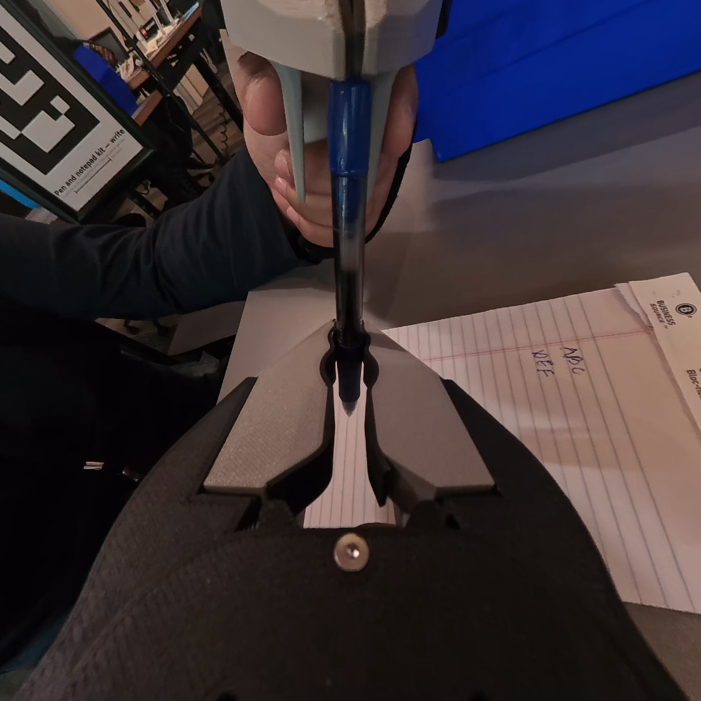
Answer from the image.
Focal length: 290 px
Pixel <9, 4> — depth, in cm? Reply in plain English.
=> Relative to the camera, pixel <9, 4> sits at a depth of 44 cm.
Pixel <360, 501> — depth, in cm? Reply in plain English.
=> Relative to the camera, pixel <360, 501> sits at a depth of 16 cm.
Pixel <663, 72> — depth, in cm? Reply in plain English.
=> Relative to the camera, pixel <663, 72> sits at a depth of 18 cm.
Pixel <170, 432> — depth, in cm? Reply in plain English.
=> Relative to the camera, pixel <170, 432> sits at a depth of 38 cm.
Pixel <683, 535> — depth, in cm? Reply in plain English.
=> Relative to the camera, pixel <683, 535> sits at a depth of 10 cm.
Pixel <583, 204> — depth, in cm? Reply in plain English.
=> Relative to the camera, pixel <583, 204> sits at a depth of 18 cm.
